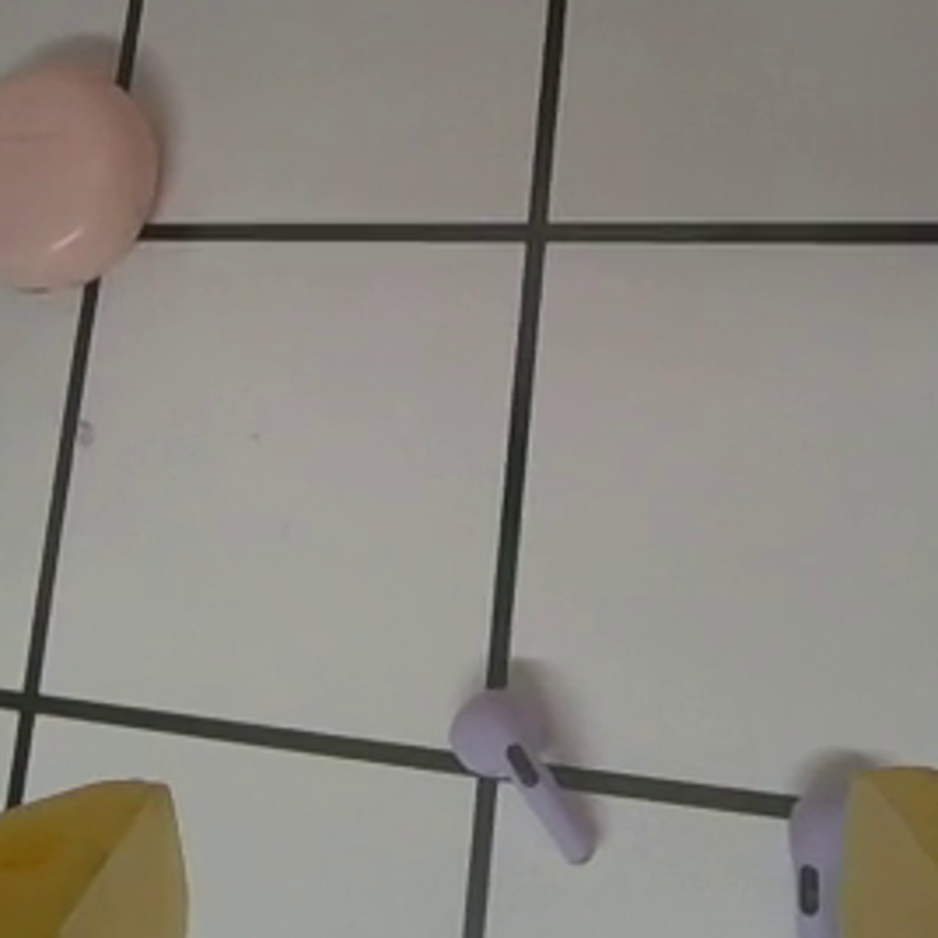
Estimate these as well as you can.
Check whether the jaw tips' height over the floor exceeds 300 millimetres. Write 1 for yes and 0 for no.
0
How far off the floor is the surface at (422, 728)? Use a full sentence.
The surface at (422, 728) is 0 millimetres above the floor.
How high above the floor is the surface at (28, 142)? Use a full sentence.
The surface at (28, 142) is 19 millimetres above the floor.
